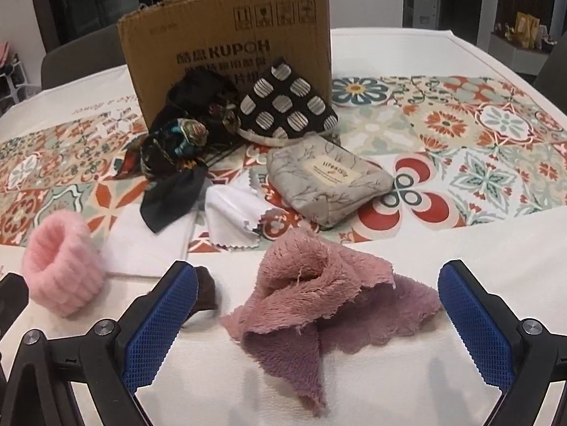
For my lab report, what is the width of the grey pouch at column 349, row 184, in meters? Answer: 0.088 meters.
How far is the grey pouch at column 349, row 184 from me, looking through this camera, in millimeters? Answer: 232 millimeters.
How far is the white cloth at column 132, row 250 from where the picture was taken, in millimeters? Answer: 206 millimeters.
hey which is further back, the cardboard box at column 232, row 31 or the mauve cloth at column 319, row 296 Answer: The cardboard box.
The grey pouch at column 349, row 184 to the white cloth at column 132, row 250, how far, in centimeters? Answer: 18.5 centimeters.
